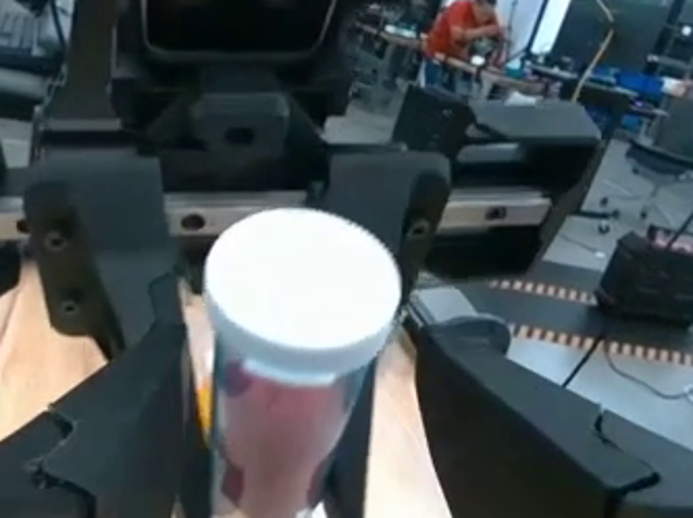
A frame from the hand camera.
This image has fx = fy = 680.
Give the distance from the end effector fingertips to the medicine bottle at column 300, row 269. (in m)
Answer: 0.022m.
